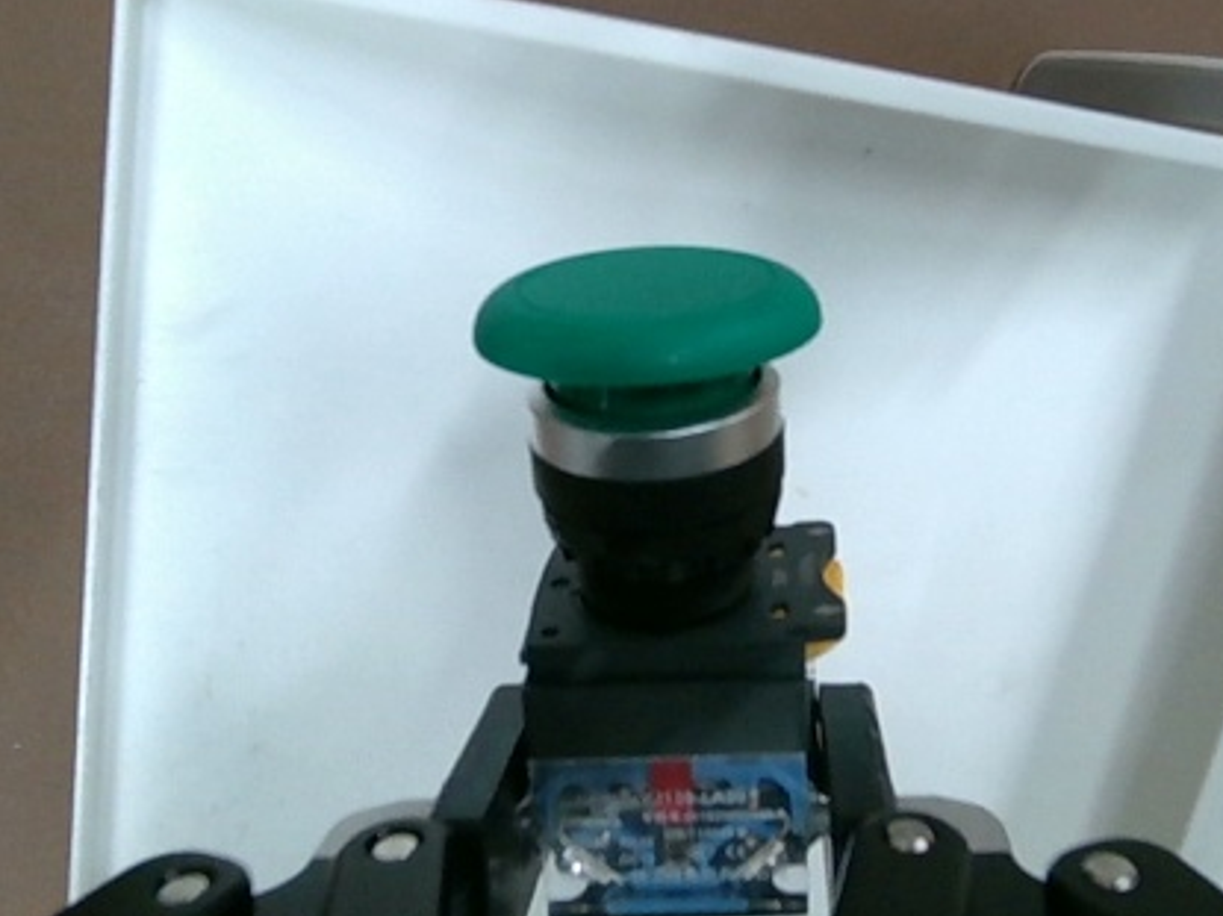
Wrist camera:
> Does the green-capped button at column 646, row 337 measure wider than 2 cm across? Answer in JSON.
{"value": true}
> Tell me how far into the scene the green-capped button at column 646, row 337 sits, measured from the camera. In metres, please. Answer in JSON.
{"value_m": 0.118}
